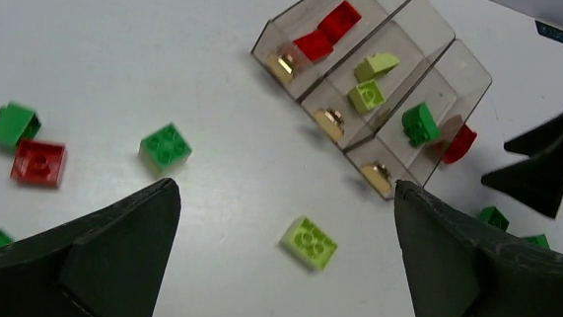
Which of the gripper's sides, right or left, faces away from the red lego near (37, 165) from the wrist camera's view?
Right.

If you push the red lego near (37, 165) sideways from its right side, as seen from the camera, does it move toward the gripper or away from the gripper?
Away from the gripper.

